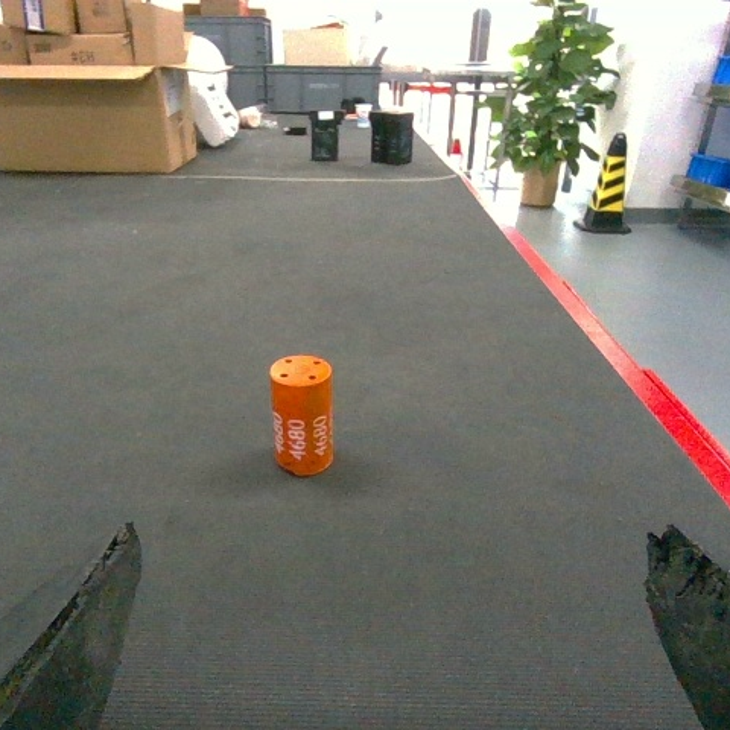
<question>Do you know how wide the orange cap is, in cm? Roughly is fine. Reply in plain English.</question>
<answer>The real-world width of the orange cap is close to 4 cm.</answer>
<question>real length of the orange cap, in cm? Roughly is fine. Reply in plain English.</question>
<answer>The estimate for the length of the orange cap is 9 cm.</answer>
